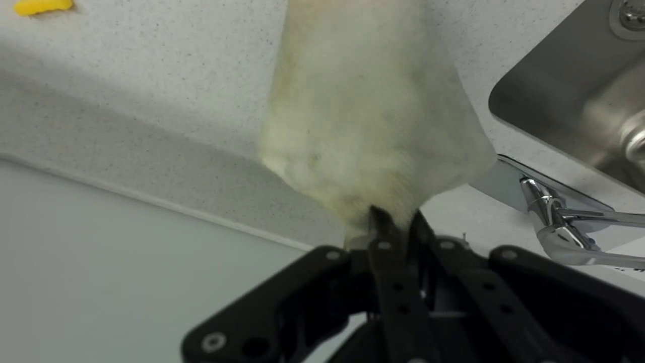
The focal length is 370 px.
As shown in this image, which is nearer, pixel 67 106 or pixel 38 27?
pixel 38 27

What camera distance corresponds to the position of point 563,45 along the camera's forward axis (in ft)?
1.111

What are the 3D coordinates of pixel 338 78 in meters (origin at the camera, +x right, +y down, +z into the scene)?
(0.008, -0.054, 0.193)

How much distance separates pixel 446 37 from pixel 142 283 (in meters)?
0.372

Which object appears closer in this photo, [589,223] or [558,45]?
[558,45]

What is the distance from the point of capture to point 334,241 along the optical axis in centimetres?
46.9

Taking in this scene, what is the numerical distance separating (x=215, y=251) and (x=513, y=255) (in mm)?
347

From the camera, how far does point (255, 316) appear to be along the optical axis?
93 mm

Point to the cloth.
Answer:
[363,115]

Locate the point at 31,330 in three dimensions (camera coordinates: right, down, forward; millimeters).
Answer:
(-243, 124, 308)

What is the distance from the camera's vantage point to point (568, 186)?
0.483 metres

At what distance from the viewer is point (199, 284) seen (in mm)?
386

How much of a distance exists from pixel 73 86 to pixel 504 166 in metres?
0.510

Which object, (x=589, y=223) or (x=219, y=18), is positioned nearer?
(x=219, y=18)

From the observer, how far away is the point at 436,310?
0.126m

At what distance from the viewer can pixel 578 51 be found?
343mm

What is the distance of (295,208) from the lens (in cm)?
47.1

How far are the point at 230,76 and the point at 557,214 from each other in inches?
16.61
